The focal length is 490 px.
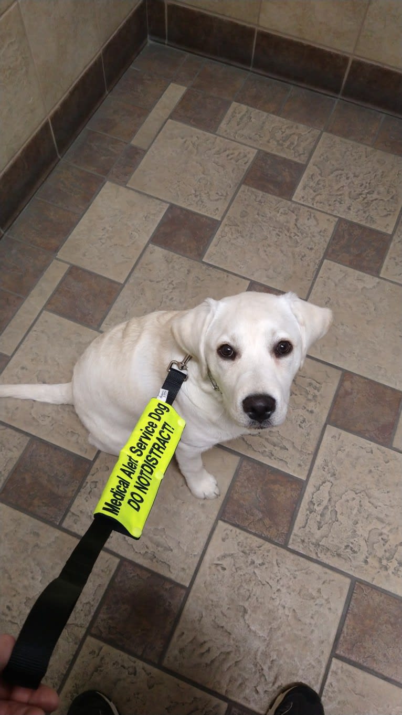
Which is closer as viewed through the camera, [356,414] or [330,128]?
[356,414]

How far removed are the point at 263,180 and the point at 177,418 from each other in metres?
1.98

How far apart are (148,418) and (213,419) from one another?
33 centimetres

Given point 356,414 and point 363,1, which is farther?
point 363,1

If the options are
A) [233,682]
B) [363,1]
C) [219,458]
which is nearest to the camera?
[233,682]

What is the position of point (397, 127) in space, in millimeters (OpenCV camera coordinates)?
(1234, -1449, 3104)

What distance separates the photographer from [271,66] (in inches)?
127

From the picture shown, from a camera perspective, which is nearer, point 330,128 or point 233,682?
point 233,682

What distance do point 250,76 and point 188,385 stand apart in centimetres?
262

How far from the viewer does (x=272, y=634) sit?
189 centimetres

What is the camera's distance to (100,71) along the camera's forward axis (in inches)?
118

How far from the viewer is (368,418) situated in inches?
89.9

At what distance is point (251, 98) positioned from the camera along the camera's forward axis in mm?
3189

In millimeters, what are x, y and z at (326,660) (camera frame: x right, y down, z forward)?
(473, 1144, 1861)

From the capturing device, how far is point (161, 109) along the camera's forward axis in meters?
3.12

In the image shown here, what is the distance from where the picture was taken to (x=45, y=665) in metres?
0.91

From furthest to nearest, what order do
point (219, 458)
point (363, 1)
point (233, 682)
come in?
point (363, 1) → point (219, 458) → point (233, 682)

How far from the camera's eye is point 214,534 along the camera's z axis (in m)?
2.05

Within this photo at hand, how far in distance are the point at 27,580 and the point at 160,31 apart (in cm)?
338

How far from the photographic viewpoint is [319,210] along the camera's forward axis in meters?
2.82

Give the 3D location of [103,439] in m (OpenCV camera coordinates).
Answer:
(-0.39, 0.32, 1.96)

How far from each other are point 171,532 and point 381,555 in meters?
0.87

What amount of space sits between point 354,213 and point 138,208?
1.23 meters
